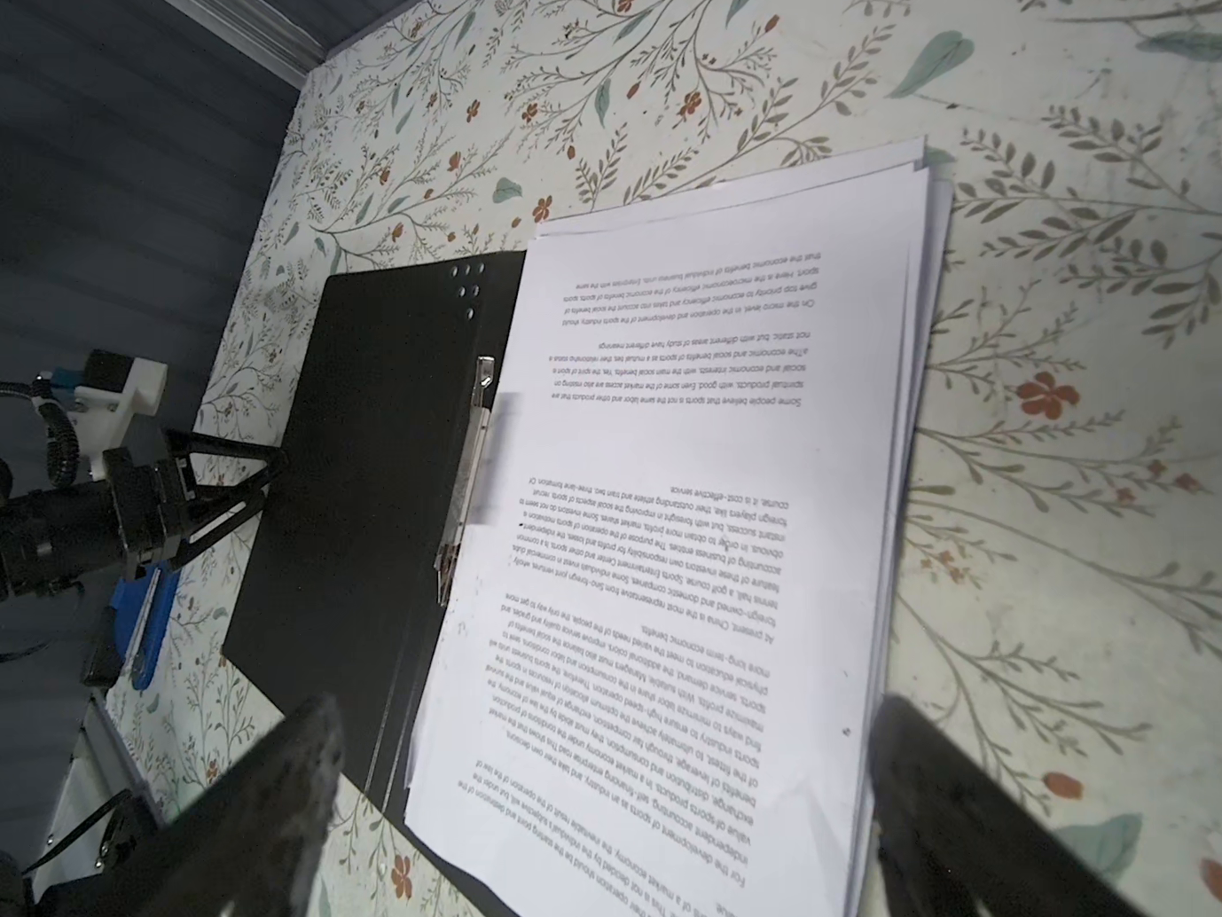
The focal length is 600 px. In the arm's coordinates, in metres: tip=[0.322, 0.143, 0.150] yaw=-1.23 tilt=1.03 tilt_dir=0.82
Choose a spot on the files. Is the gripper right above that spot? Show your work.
Files: pixel (706, 471)
Spot straight below the gripper: (855, 692)
Offset right in the picture: about -0.048 m
Offset up in the picture: about 0.077 m
Picture right, in the arm's axes = (cos(yaw), sin(yaw)) = (cos(-1.23), sin(-1.23)) = (0.334, -0.942)
Picture up, in the arm's axes = (-sin(yaw), cos(yaw)) = (0.942, 0.334)
Move = offset right * picture right + offset up * picture up = -0.048 * (0.334, -0.942) + 0.077 * (0.942, 0.334) = (0.057, 0.071) m
New position = tip + move = (0.322, 0.143) + (0.057, 0.071) = (0.379, 0.214) m
Distance to move = sqrt(0.057^2 + 0.071^2) = 0.091 m
Lined up (within 0.02 m)? 0.091 >= 0.02, so no
